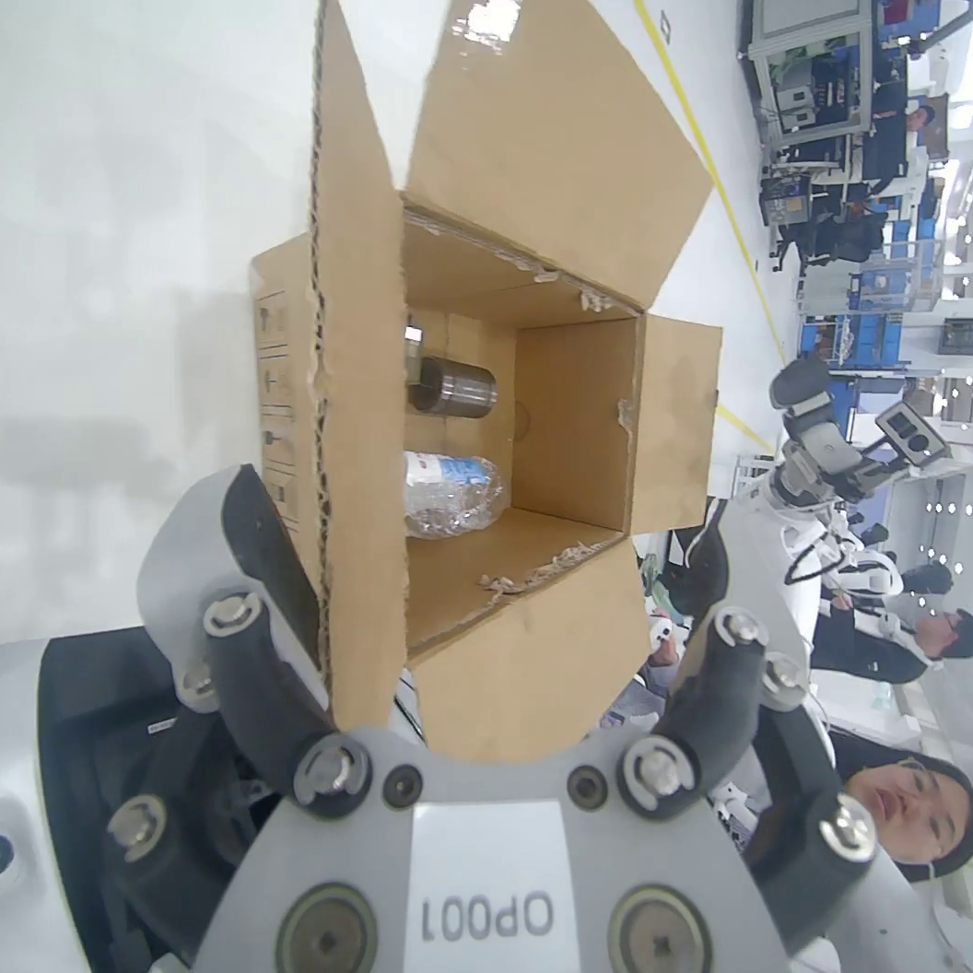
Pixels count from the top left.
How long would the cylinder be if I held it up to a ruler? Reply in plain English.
The longest measurement of the cylinder is around 8.1 centimeters.
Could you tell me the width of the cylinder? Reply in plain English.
The physical width of the cylinder comes out to 4.9 centimeters.
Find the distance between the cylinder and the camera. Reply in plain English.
From the viewpoint of this photo, the cylinder is 39.4 centimeters away.
